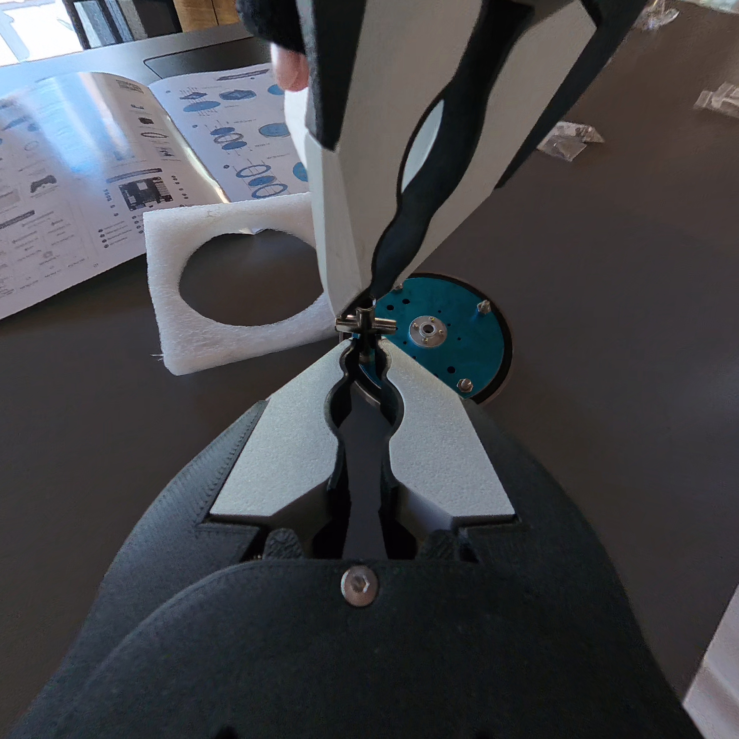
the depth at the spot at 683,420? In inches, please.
7.0 inches
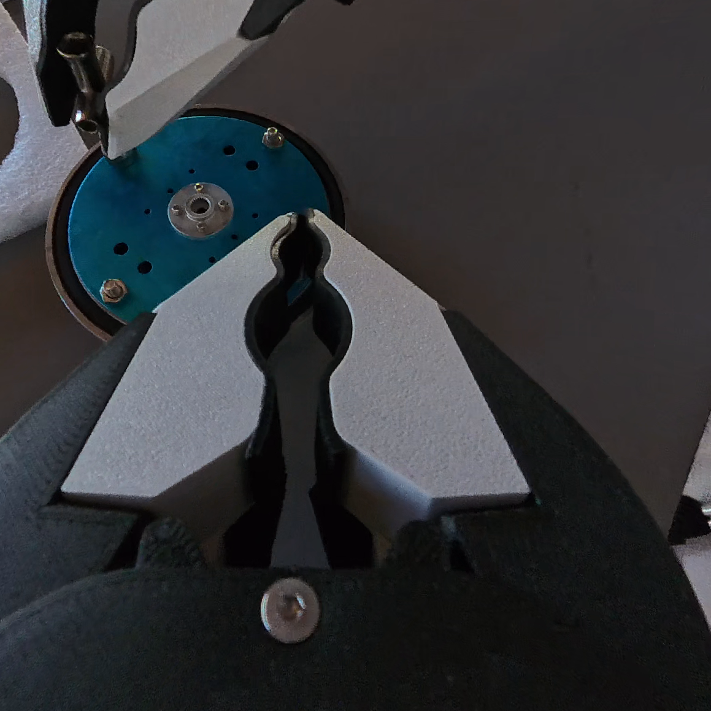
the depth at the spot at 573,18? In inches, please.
9.0 inches
